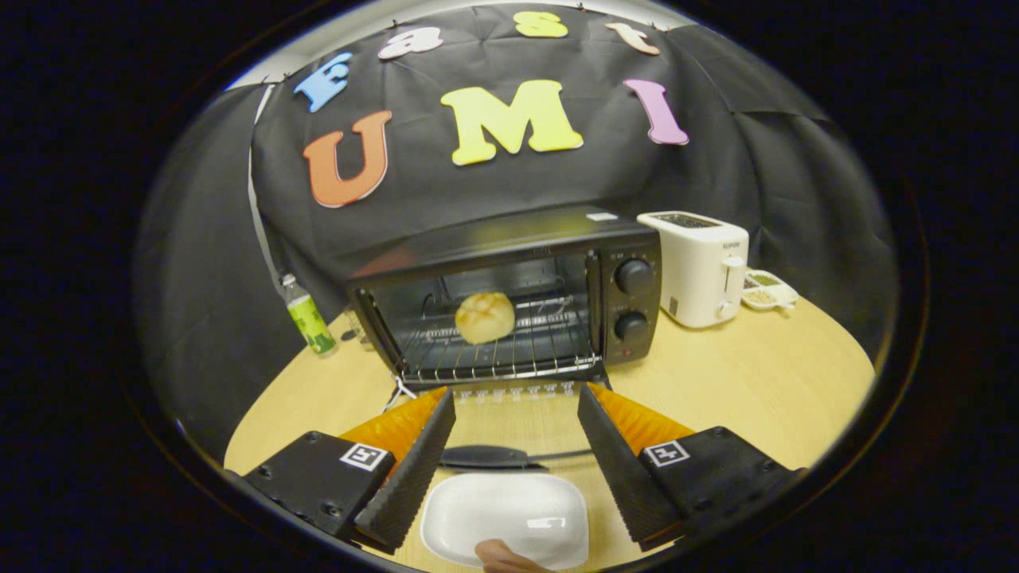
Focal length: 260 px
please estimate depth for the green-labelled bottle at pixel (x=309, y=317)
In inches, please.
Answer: Around 15.4 inches.
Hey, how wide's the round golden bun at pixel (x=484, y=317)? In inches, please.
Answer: Around 2.6 inches.
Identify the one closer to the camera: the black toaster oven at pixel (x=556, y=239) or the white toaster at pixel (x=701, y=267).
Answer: The black toaster oven.
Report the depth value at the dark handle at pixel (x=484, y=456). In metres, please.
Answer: Around 0.176 metres.
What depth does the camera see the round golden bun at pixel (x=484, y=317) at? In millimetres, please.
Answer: Around 276 millimetres.
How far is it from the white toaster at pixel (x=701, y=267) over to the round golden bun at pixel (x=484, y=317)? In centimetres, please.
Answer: Around 27.6 centimetres.
